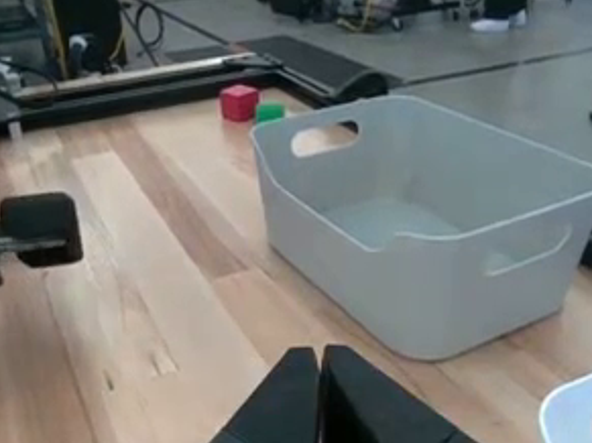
Prompt: As seen in the photo, which lies farther from the camera: the spot at (491, 214) or the spot at (159, 167)?
Response: the spot at (159, 167)

Prompt: As seen in the photo, which lies farther from the camera: the spot at (279, 1) or the spot at (497, 190)?
Response: the spot at (279, 1)

Prompt: As seen in the photo, which lies farther from the camera: the spot at (287, 202) or the spot at (440, 98)?
Response: the spot at (440, 98)

Prompt: If you measured straight from the spot at (279, 1) to the spot at (440, 98) with a ruler, what would you get? A rough figure will do.
Response: 2224 millimeters

Prompt: Find the distance between the spot at (53, 122) and the camera. A rough figure will do.
Response: 707 millimeters

Prompt: Kindly provide the distance between the spot at (159, 167) and the spot at (491, 214). A rough figure will do.
Response: 298 millimeters

Prompt: What's the as-the-crow-flies distance from the spot at (287, 202) to the spot at (497, 190)? A rough figure will do.
Response: 140 millimeters

